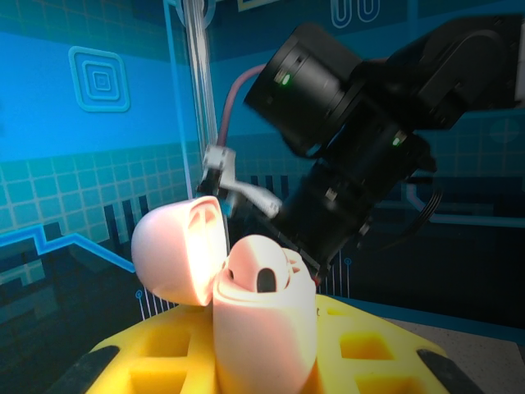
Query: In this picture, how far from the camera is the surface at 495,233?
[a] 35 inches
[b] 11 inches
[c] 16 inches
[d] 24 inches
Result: d
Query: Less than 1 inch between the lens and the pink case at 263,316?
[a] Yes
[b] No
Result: b
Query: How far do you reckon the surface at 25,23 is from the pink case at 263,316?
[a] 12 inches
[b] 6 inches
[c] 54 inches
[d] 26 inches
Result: d
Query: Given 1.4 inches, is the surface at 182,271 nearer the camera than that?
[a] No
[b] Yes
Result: a
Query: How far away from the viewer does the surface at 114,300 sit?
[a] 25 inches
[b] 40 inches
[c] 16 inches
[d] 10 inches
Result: a
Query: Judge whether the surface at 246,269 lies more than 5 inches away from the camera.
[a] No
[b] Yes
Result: a
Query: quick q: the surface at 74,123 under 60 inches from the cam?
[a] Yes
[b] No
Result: a
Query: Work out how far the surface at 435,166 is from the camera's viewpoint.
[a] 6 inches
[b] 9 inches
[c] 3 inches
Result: b
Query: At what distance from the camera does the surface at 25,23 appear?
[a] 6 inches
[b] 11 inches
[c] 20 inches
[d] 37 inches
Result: c
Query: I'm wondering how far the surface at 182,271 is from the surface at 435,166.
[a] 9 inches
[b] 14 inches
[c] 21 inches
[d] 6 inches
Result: a
